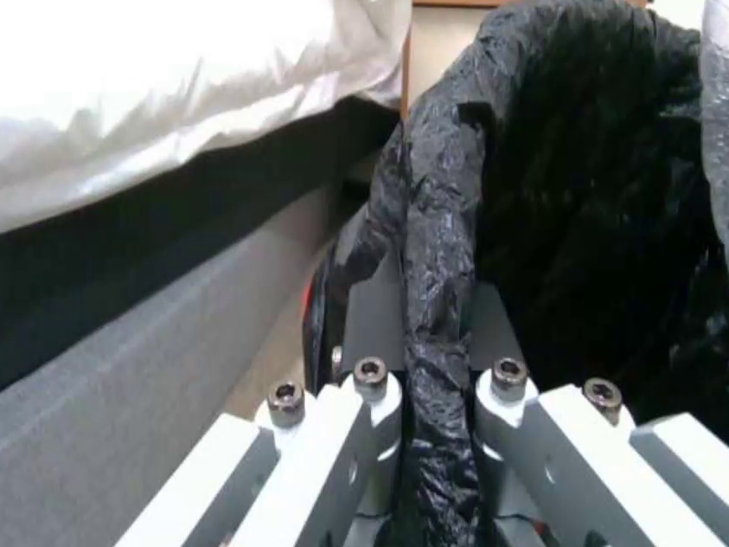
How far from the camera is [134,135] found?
37.3cm

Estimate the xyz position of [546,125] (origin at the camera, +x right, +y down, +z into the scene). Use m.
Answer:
(0.071, -0.043, 0.162)

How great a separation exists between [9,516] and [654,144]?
500 mm

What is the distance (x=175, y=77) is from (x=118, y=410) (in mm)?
262

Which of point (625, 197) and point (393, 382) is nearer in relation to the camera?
point (393, 382)

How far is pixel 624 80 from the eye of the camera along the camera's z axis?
16.1 cm

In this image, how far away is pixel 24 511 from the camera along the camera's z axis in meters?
0.376

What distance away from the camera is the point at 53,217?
37.0 cm

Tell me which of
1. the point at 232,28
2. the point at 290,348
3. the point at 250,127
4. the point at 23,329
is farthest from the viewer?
the point at 290,348

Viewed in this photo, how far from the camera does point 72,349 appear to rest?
41.7 centimetres

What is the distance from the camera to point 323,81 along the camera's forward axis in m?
0.621

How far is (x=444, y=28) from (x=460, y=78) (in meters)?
0.698

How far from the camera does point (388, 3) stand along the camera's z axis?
0.649 m

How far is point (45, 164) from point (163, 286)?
0.201 metres

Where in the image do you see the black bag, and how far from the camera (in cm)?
[433,318], 9.9 cm

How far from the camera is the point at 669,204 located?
0.186m

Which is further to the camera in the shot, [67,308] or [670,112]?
[67,308]

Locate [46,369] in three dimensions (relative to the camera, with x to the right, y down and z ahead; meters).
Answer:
(-0.292, 0.066, 0.397)
